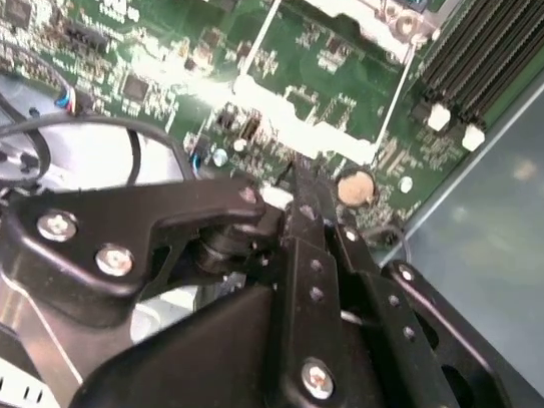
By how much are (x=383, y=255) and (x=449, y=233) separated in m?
0.041

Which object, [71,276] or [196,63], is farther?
[196,63]

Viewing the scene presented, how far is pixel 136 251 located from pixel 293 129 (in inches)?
3.65

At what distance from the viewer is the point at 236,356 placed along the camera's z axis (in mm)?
67

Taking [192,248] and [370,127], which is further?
[370,127]

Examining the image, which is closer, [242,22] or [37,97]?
[242,22]

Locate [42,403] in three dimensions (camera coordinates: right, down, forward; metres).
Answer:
(-0.116, 0.101, 0.198)

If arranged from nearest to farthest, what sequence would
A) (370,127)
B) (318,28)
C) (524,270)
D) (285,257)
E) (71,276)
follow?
(71,276) → (285,257) → (318,28) → (370,127) → (524,270)

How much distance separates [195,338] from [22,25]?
186 millimetres

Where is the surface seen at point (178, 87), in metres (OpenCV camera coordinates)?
(-0.045, -0.056, 0.194)

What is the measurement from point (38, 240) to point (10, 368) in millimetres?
163

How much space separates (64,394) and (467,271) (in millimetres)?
223

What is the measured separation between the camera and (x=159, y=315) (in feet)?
0.525

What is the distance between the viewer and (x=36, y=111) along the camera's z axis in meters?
0.217

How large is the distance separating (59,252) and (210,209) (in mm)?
41

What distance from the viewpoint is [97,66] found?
0.626ft

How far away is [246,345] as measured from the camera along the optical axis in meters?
0.070

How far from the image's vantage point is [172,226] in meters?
0.090

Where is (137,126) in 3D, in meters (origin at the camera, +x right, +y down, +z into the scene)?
(-0.066, -0.038, 0.197)

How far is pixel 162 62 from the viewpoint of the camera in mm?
188

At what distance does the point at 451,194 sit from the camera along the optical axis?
0.206 meters

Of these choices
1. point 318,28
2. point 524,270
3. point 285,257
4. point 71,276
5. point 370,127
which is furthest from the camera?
point 524,270

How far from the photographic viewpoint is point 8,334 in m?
0.073
